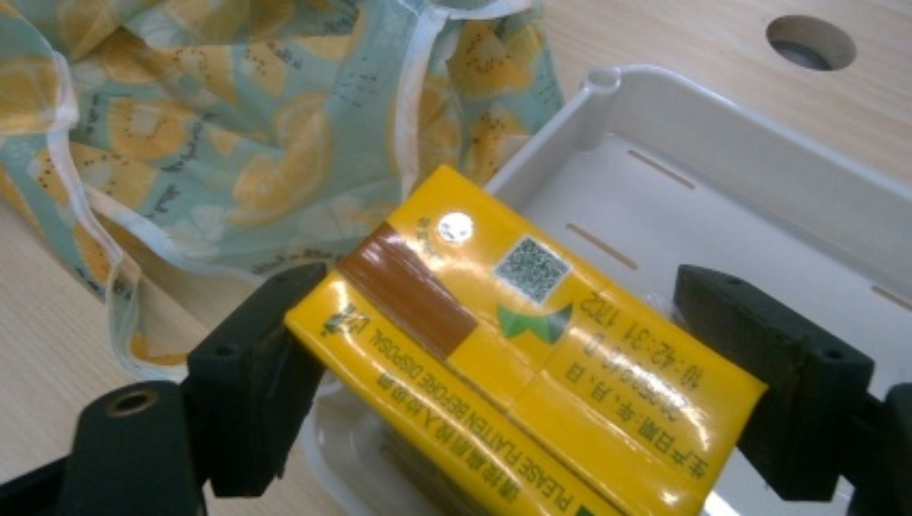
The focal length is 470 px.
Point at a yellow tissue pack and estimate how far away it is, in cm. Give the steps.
Position in the image: (556, 394)
Edges: (448, 476), (592, 269)
Size in the image = sqrt((592 - 448)^2 + (476 - 269)^2) = 252 px
Physical size ≈ 3.3 cm
Distance = focal length * physical size / size in the image = 470 * 3.3 / 252 = 6.2 cm
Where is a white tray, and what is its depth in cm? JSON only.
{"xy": [659, 177], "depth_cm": 22.3}
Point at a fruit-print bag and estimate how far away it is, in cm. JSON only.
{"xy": [226, 127], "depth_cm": 22.7}
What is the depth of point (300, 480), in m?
0.163
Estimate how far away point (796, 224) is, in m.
0.209
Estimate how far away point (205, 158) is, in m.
0.226
